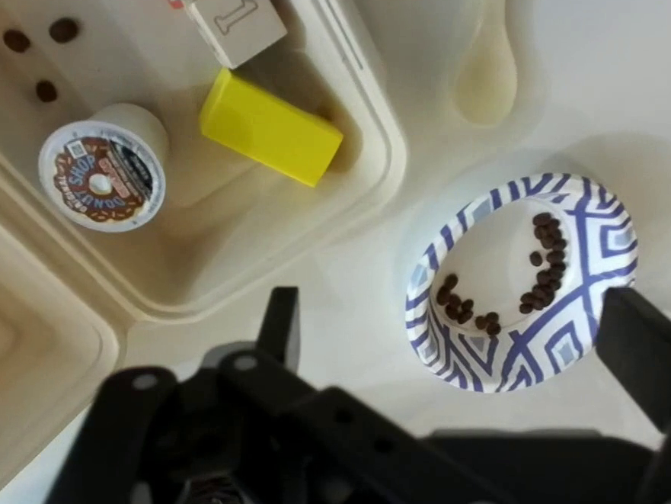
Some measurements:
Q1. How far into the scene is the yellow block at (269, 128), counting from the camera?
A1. 26.2 centimeters.

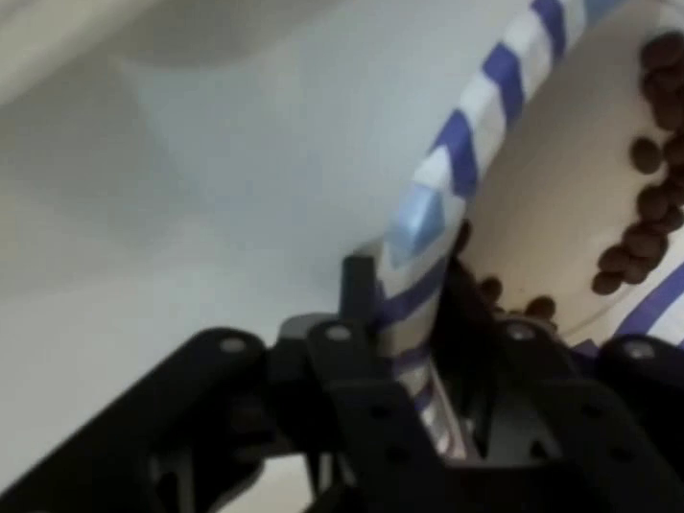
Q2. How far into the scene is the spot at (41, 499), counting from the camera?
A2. 8.4 centimeters.

